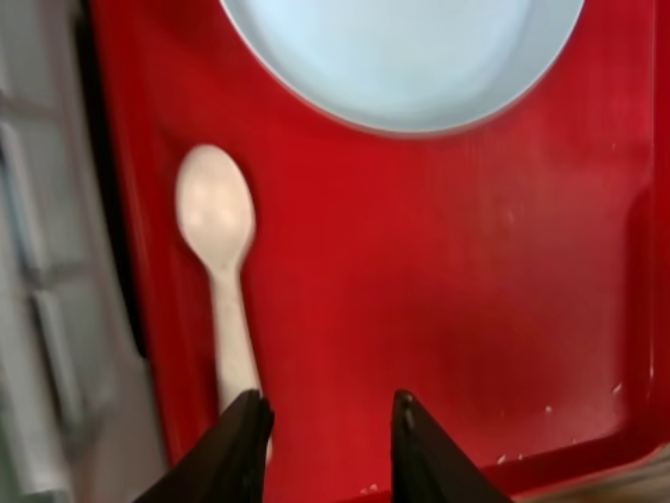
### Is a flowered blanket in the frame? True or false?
False

### So how far is the spot at (110, 98) from the white spoon at pixel (218, 224)? Roughly is fine. Write numbers in words.
Seven centimetres

### What's the depth to the red tray at pixel (469, 280)? Roughly is fine. Write numbers in words.
Twenty-five centimetres

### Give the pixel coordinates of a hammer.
No hammer visible

### Please verify whether the lens is less than 9 centimetres from the spot at (469, 101). True or false?
False

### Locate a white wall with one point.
No white wall in this image

### Let me know the depth of the spot at (253, 62). Roughly is fine. Write numbers in words.
Twenty-one centimetres

